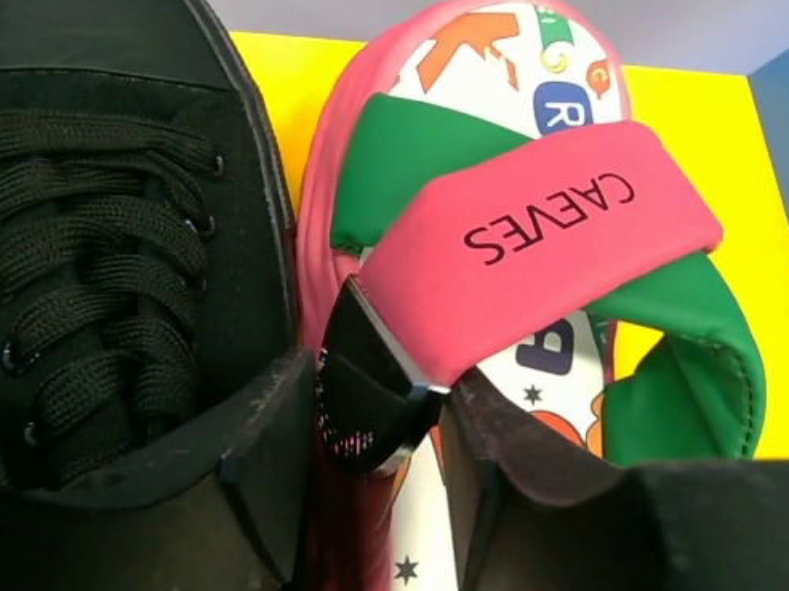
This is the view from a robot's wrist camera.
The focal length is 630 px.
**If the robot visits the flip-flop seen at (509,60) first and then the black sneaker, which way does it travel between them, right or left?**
left

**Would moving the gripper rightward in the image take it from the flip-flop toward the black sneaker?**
no

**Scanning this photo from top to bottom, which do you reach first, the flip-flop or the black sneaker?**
the flip-flop

